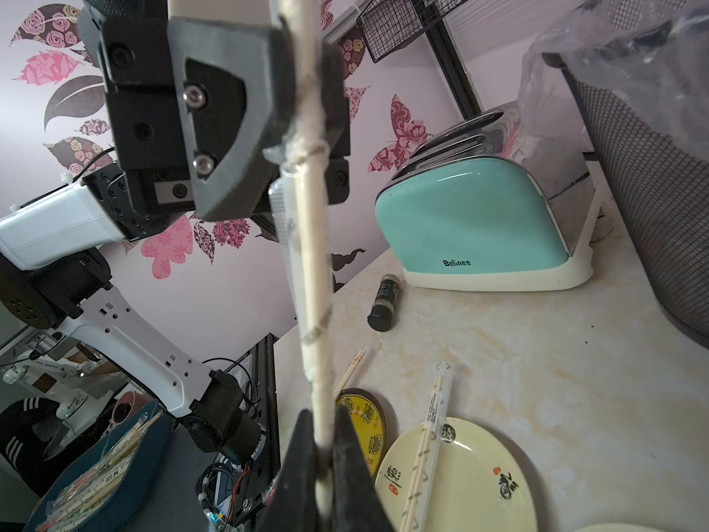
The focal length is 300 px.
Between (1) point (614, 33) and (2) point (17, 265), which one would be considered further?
(2) point (17, 265)

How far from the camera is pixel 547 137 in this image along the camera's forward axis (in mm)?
309

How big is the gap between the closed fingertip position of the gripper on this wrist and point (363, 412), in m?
0.371

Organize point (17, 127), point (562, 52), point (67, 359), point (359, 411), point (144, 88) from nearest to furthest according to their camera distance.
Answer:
point (144, 88), point (562, 52), point (359, 411), point (17, 127), point (67, 359)

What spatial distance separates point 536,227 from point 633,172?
134mm

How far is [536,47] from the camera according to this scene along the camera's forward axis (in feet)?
0.714

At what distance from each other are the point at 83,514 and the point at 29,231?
24.50 inches

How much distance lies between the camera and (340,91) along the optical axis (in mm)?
66

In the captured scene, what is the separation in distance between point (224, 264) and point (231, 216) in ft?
2.149

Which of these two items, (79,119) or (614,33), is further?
(79,119)

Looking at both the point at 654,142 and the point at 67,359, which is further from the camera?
the point at 67,359

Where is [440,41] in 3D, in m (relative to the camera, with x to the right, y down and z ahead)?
(0.192, -0.478, 0.686)

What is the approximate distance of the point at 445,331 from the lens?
0.470 metres

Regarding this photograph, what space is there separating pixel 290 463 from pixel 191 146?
10.1 centimetres

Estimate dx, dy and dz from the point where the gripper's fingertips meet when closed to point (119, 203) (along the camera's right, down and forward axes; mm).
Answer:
(-179, -94, 123)

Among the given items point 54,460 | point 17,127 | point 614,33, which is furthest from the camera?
point 54,460

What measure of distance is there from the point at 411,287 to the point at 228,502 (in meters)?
0.445

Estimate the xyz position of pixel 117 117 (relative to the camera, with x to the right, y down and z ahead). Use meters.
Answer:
(-0.090, -0.053, 0.103)

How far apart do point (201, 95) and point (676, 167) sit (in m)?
0.275

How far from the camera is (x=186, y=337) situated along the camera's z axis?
2.403 ft

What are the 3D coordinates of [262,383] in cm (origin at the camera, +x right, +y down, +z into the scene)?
(-20.2, 23.5, 63.6)

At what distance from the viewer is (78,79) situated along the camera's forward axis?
1.710 feet

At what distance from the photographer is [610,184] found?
0.278 m

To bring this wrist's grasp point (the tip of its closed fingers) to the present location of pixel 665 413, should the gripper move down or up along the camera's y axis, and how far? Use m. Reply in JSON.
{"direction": "down", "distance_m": 0.066}

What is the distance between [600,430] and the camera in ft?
0.956

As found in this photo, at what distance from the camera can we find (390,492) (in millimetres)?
339

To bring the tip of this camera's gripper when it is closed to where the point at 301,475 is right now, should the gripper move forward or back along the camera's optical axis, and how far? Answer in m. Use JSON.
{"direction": "back", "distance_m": 0.029}
